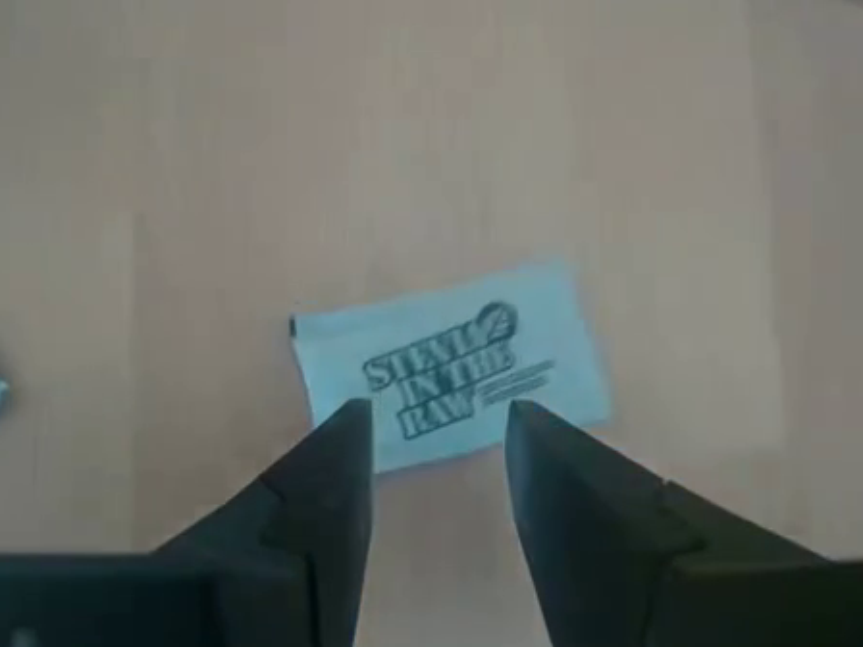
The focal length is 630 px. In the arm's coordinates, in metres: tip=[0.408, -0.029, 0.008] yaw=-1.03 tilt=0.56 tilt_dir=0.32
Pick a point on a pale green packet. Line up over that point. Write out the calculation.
Pale green packet: pixel (451, 368)
Going straight down, the gripper lands at: (426, 448)
Error right in the picture ≈ 0.005 m
Error up in the picture ≈ 0.016 m
Picture right, in the arm's axes = (cos(yaw), sin(yaw)) = (cos(-1.03), sin(-1.03)) = (0.515, -0.857)
Picture up, in the arm's axes = (-sin(yaw), cos(yaw)) = (0.857, 0.515)
Move = error right × picture right + error up × picture up = 0.005 × (0.515, -0.857) + 0.016 × (0.857, 0.515) = (0.016, 0.004) m
Goal = tip + move = (0.408, -0.029) + (0.016, 0.004) = (0.424, -0.025) m
Distance to move = √(0.016² + 0.004²) = 0.016 m
Lined up before the move (within 0.02 m)? 0.016 < 0.02, so yes
